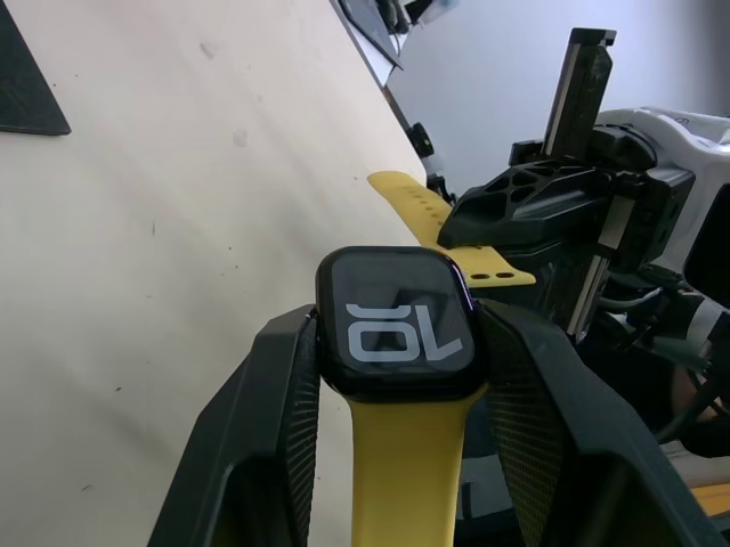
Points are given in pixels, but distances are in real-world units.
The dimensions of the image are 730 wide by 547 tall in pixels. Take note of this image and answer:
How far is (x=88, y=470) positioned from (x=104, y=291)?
2.02 inches

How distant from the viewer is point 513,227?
0.413 ft

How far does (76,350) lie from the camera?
0.403 ft

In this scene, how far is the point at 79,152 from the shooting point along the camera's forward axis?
0.150 metres

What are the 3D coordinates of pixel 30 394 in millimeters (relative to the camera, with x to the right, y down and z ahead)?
(-81, 29, 109)

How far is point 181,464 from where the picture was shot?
0.195 ft

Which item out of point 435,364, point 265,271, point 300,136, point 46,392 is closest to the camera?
point 435,364

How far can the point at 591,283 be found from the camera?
6.69 inches

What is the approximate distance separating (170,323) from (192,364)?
0.052 ft

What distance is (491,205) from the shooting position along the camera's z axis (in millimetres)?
137

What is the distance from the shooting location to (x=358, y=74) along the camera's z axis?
0.541m

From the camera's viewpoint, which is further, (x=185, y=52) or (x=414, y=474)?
(x=185, y=52)

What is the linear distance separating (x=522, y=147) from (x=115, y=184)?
151 millimetres

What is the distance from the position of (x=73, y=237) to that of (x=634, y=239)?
177 mm

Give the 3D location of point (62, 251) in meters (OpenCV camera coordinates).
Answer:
(-0.087, -0.007, 0.131)

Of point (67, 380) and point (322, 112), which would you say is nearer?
point (67, 380)

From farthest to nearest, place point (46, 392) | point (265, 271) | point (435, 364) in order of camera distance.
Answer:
point (265, 271)
point (46, 392)
point (435, 364)

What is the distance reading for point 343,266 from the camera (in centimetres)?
10.5

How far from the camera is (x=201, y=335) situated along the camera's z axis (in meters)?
0.163

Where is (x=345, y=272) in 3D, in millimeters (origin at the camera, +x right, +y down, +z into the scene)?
(-4, 0, 103)

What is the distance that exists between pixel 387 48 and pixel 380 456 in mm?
1032

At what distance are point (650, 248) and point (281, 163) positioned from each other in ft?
0.657
